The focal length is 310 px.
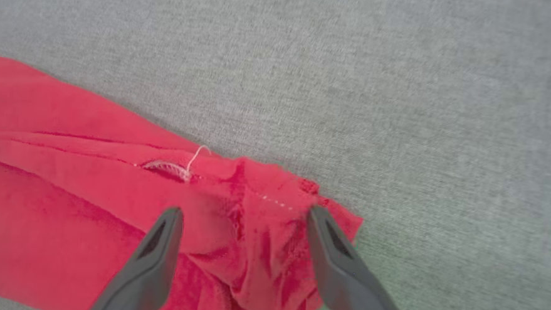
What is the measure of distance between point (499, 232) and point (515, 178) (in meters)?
0.026

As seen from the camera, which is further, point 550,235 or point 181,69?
point 181,69

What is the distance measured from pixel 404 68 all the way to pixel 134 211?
154 millimetres

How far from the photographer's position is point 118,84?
0.187 metres

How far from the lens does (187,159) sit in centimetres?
13.8

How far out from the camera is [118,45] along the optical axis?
19.8 cm

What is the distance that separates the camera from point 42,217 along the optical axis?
0.155 metres

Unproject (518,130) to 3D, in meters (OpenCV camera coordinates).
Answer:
(0.112, -0.011, 0.155)

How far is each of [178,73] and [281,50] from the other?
0.208 feet

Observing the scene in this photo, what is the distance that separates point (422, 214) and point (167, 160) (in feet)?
0.390

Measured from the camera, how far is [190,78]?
0.182 metres

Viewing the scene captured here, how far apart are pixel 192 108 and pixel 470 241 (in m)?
0.151

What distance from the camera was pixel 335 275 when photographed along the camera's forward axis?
8.1 cm

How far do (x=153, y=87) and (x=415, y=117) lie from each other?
5.77 inches

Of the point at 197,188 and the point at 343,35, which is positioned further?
the point at 343,35

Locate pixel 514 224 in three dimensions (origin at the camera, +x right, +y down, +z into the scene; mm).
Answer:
(102, 30, 143)

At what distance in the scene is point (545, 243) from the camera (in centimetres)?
14.0

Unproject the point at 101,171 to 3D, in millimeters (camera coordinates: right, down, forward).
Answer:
(-86, 8, 145)

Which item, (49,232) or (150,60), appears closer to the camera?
(49,232)

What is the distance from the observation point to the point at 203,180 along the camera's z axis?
133 mm

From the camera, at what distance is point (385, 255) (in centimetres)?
14.5
